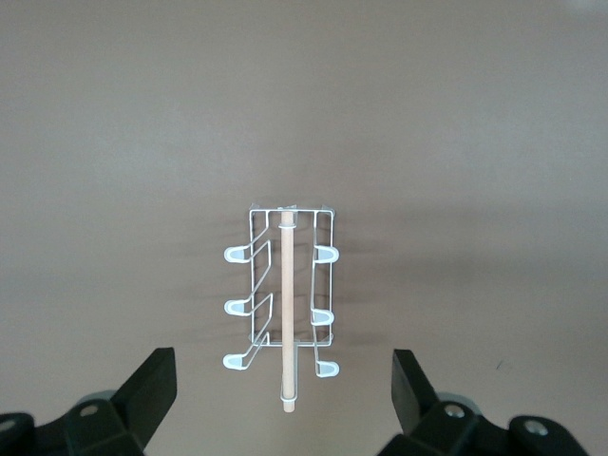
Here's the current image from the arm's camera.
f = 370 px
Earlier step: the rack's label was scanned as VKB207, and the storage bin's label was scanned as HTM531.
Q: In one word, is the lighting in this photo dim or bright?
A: Dim
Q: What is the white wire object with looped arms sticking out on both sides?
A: A wire rack or holder
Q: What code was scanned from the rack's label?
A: The rack's label was scanned as VKB207.
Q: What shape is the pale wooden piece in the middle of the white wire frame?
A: A long, thin cylinder
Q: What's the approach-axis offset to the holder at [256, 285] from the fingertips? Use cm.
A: That'd be 41.4 centimeters.
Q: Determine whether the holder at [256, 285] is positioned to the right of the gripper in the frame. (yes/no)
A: No.
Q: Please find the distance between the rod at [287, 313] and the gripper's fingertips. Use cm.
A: 27.4 centimeters in a straight line.
